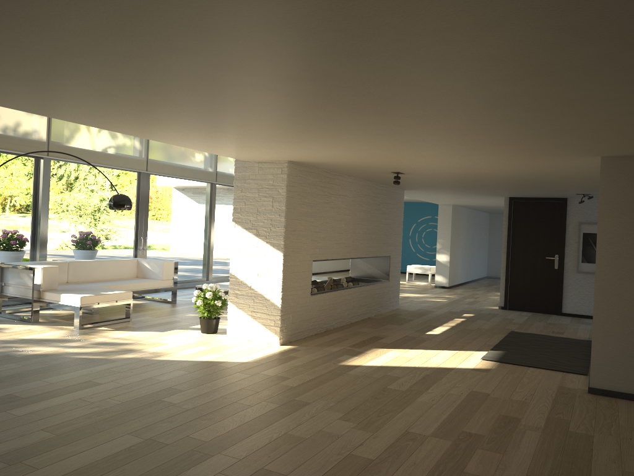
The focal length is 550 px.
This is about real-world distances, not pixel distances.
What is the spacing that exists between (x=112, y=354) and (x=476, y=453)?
11.1 ft

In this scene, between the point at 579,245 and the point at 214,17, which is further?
the point at 579,245

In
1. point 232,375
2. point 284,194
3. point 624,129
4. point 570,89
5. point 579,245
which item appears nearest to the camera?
point 570,89

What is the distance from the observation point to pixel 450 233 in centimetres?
1270

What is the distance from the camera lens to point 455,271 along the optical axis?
1322 centimetres

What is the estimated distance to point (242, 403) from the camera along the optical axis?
3.87 m

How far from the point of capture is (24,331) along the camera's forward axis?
589cm

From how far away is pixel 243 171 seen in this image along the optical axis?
19.8 feet

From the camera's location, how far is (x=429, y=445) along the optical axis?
128 inches

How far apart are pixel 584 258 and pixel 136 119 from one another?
25.2ft

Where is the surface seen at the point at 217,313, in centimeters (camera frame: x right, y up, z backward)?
(-115, -94, -629)

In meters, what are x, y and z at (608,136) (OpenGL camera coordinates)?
(1.94, 0.63, -3.65)

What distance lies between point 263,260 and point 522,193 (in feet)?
15.7

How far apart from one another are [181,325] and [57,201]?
116 inches

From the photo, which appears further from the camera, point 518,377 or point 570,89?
point 518,377

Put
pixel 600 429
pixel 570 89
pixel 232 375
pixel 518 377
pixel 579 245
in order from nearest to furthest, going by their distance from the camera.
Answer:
pixel 570 89
pixel 600 429
pixel 232 375
pixel 518 377
pixel 579 245

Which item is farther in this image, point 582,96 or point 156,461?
point 156,461

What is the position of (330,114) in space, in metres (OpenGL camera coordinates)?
(0.09, 0.71, -3.36)

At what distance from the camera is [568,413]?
3.99 meters

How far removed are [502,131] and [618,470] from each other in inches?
83.3

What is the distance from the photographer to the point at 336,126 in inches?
147

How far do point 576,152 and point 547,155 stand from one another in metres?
0.29

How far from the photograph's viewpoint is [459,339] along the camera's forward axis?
6.62 m
